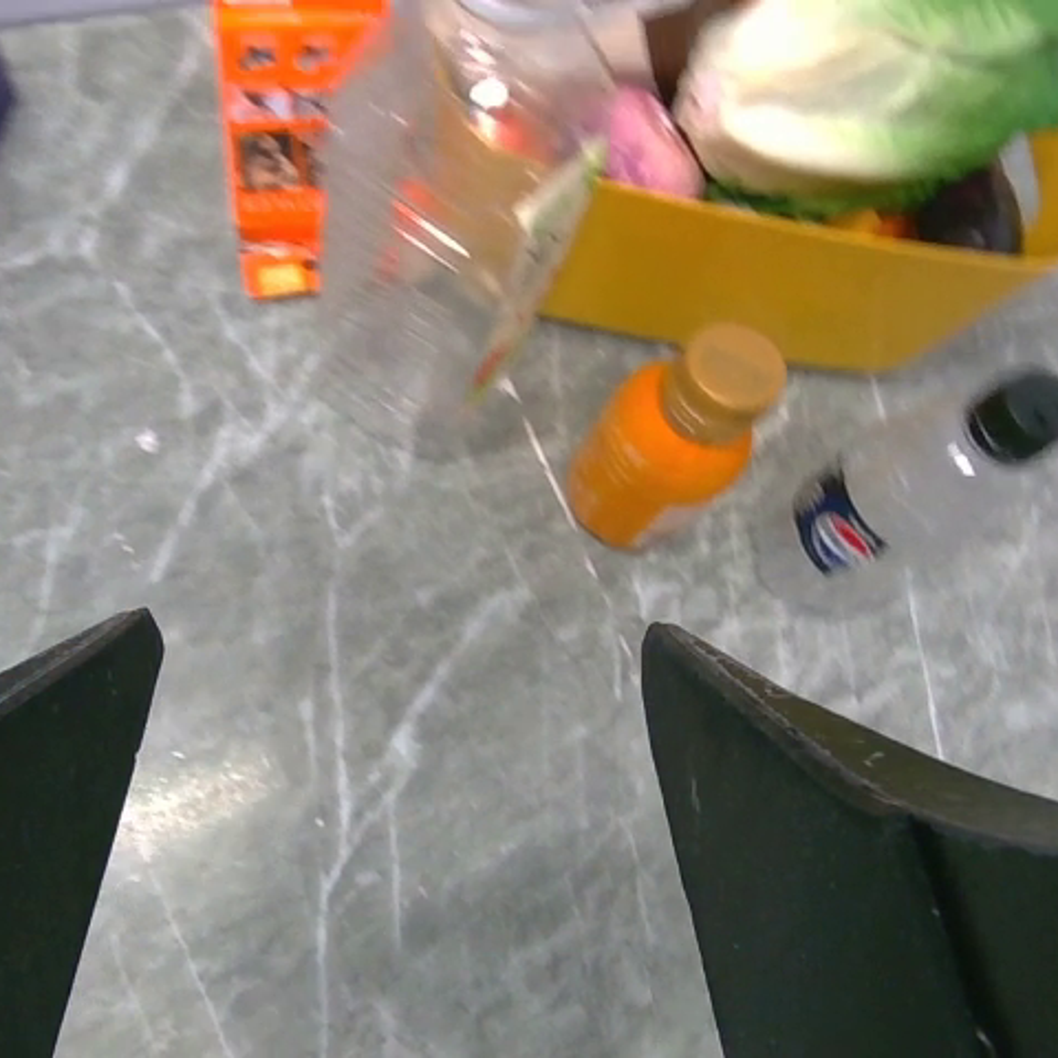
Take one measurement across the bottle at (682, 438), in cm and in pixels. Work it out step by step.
Real span ≈ 5.8 cm
Opposite edges: (620, 392), (735, 478)
Apparent span = √((735 − 620)² + (478 − 392)²) = 144 px
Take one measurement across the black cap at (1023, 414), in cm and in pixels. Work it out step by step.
Real span ≈ 2.6 cm
Opposite edges: (1002, 382), (1045, 449)
Apparent span = √((1045 − 1002)² + (449 − 382)²) = 80 px
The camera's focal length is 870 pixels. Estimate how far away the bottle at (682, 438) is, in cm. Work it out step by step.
Distance = focal length × real span / apparent span = 870 × 5.8 / 144 = 35.0 cm
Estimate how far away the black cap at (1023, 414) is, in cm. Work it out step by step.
Distance = focal length × real span / apparent span = 870 × 2.6 / 80 = 28.3 cm
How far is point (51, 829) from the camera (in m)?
0.110
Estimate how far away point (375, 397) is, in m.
0.394
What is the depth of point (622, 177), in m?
0.359
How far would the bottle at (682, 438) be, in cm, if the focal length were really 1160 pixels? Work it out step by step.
Distance = focal length × real span / apparent span = 1160 × 5.8 / 144 = 46.7 cm
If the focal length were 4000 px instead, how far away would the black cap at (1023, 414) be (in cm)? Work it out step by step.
Distance = focal length × real span / apparent span = 4000 × 2.6 / 80 = 130.0 cm
